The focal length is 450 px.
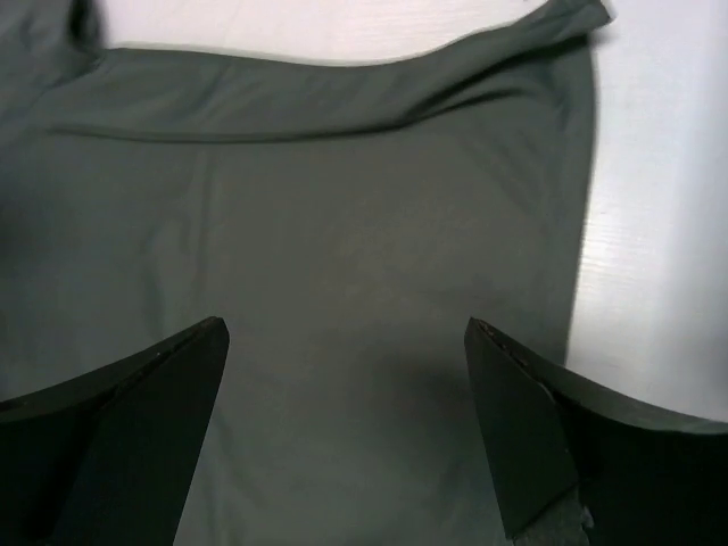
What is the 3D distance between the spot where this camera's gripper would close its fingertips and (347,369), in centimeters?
15.5

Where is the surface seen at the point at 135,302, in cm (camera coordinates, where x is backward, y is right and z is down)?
(-35.2, -18.2, 1.8)

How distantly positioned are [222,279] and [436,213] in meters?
0.16

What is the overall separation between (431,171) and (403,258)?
0.06 m

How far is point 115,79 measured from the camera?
14.12 inches

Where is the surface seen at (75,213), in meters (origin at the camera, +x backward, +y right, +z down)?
(-0.371, -0.243, -0.056)

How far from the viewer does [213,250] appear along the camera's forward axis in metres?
0.33

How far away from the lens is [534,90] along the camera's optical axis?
263mm

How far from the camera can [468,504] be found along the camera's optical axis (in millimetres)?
273

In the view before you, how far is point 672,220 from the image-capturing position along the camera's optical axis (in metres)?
0.24

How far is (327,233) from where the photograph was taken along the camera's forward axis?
303mm

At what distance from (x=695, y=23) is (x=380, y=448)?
1.002 feet

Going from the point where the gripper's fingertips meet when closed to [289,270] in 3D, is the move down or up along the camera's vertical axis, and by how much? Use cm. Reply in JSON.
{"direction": "up", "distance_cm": 2.3}

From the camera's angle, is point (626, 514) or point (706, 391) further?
point (706, 391)

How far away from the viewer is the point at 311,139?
0.31 m

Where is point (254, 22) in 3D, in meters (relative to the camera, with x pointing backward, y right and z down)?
(-0.321, -0.080, -0.187)

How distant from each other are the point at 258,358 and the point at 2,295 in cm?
26.8

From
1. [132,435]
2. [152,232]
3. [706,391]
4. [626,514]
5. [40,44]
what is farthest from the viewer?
[40,44]

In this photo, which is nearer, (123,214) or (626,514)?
(626,514)

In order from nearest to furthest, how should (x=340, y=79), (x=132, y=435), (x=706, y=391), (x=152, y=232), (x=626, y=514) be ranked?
(x=626, y=514) → (x=132, y=435) → (x=706, y=391) → (x=340, y=79) → (x=152, y=232)

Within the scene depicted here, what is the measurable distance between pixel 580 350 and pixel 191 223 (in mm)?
280

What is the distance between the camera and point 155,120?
34.7 centimetres

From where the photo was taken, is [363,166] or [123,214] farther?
[123,214]

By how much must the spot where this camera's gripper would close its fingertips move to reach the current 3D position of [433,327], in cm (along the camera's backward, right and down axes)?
(-13.2, 5.0, 1.3)

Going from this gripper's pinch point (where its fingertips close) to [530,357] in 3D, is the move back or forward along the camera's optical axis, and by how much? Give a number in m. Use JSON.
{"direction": "back", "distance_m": 0.043}

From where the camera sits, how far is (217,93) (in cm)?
32.9

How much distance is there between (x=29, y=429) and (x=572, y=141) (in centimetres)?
27.6
